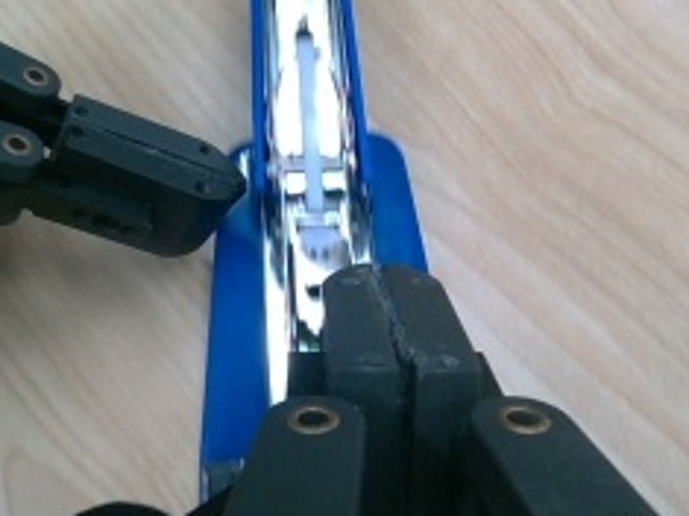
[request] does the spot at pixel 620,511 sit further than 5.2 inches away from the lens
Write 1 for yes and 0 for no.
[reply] 0
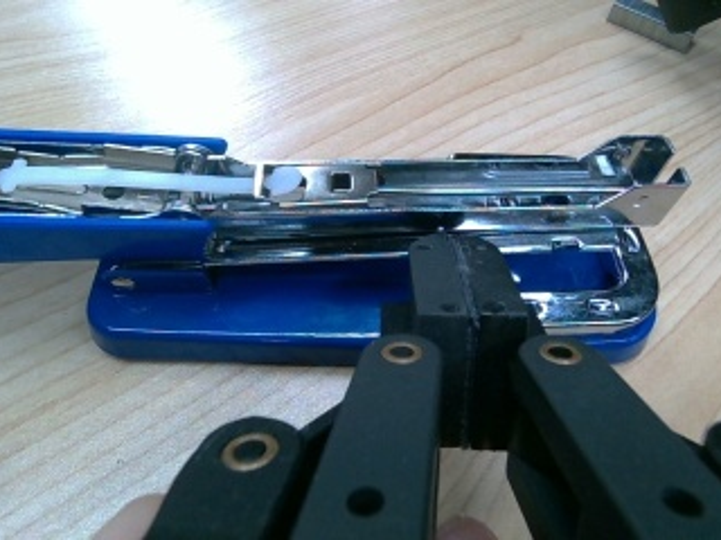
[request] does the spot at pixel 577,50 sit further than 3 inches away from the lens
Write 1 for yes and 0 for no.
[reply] 1
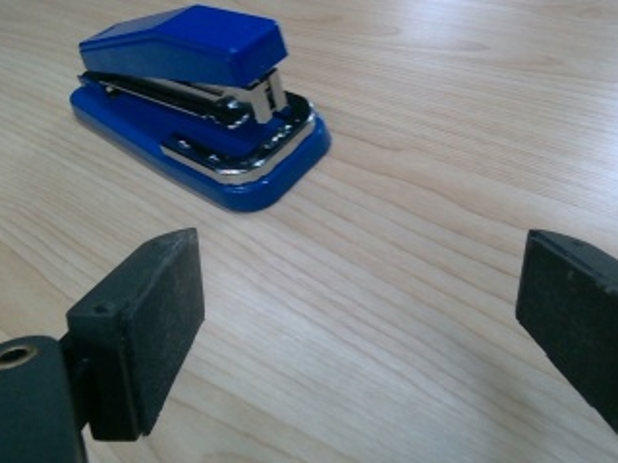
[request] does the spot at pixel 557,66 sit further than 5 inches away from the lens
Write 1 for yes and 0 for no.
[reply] 1
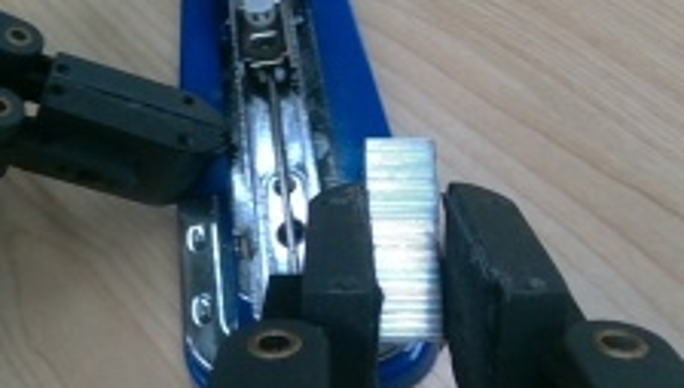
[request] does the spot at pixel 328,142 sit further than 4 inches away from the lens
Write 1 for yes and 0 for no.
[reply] 1
